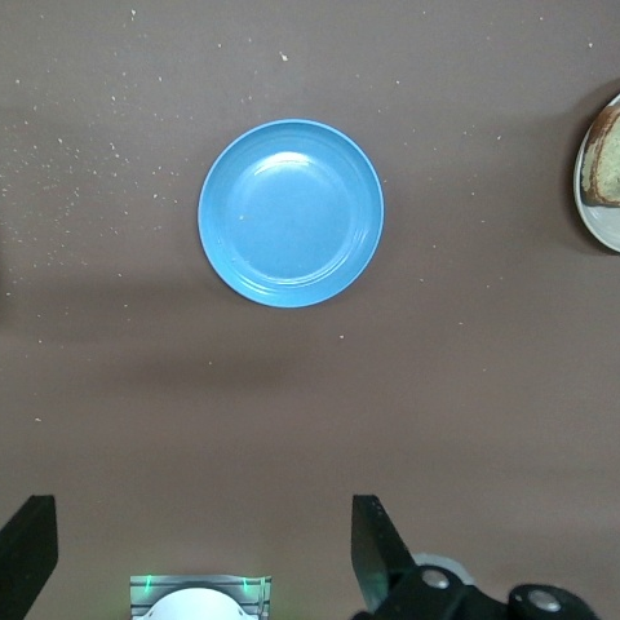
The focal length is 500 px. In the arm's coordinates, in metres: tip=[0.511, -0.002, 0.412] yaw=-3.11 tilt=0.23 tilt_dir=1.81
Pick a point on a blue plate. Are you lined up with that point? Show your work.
Blue plate: pixel (292, 196)
Going straight down, the gripper lands at: (209, 260)
Offset right in the image ≈ 0.093 m
Offset up in the image ≈ 0.063 m
Image right, in the arm's axes = (cos(yaw), sin(yaw)) = (cos(-3.11), sin(-3.11)) = (-1.000, -0.032)
Image up, in the arm's axes = (-sin(yaw), cos(yaw)) = (0.032, -1.000)
Move = offset right * image right + offset up * image up = 0.093 * (-1.000, -0.032) + 0.063 * (0.032, -1.000) = (-0.091, -0.066) m
Goal = tip + move = (0.511, -0.002) + (-0.091, -0.066) = (0.420, -0.068) m
Distance to move = sqrt((-0.091)^2 + (-0.066)^2) = 0.112 m
Lined up (within 0.02 m)? 0.112 >= 0.02, so no
